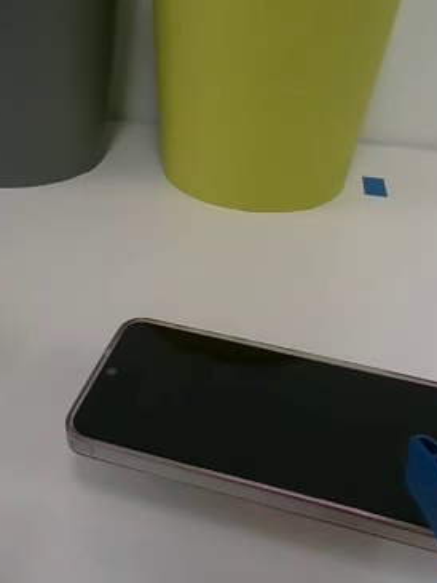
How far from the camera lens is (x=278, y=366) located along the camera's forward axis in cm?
28.0

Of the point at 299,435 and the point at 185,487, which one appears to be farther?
the point at 185,487

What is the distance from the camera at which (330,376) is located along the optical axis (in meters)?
0.278

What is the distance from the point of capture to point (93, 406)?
0.250m

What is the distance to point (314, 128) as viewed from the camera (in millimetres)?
453

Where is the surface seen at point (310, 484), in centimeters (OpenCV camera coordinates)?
(3.3, 6.9, 22.9)

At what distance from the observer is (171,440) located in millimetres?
240

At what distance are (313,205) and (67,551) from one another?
0.338m

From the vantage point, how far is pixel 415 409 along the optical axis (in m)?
0.266

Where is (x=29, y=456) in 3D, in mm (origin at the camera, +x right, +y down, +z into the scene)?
(-84, 73, 274)

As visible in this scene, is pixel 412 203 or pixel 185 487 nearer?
pixel 185 487

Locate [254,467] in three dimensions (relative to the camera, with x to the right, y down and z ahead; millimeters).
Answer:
(13, 65, 233)

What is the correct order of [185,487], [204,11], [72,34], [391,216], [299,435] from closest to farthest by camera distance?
[299,435], [185,487], [204,11], [72,34], [391,216]

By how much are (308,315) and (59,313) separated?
0.484 feet

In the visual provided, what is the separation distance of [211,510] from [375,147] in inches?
17.97

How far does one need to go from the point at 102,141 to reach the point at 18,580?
15.73 inches

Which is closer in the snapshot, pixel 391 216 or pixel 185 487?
pixel 185 487

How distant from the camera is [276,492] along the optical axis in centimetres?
22.5

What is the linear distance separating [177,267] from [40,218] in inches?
4.66

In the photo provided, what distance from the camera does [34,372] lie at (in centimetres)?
31.7

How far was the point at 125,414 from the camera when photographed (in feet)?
0.813

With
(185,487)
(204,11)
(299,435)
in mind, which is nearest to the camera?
(299,435)

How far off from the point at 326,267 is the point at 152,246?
11.9cm
